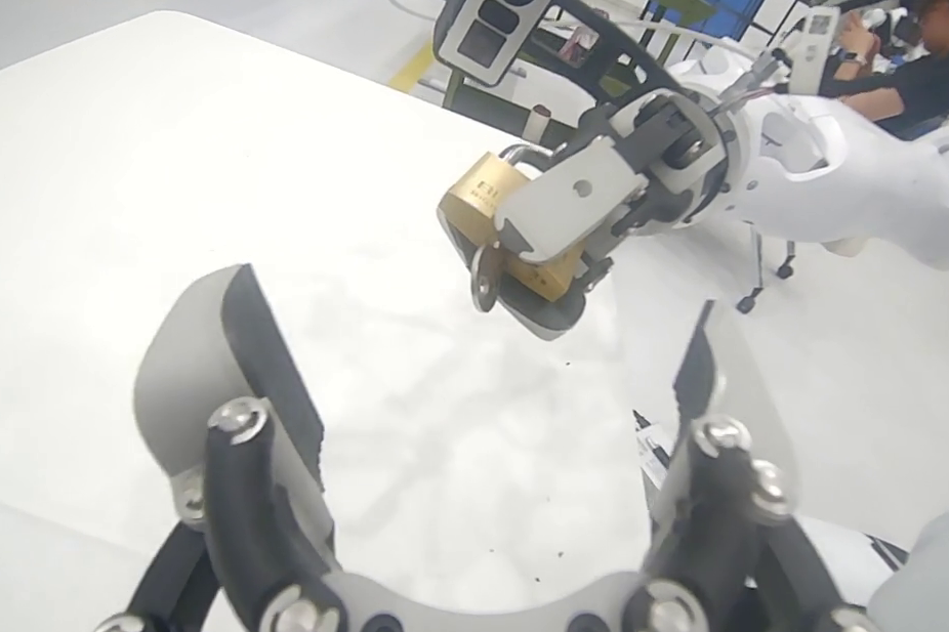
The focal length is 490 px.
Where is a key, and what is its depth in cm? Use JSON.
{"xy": [486, 280], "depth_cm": 14.4}
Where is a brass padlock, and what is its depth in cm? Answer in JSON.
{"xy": [482, 195], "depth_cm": 14.3}
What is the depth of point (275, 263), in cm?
35.3
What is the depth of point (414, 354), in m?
0.340
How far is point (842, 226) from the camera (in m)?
0.351
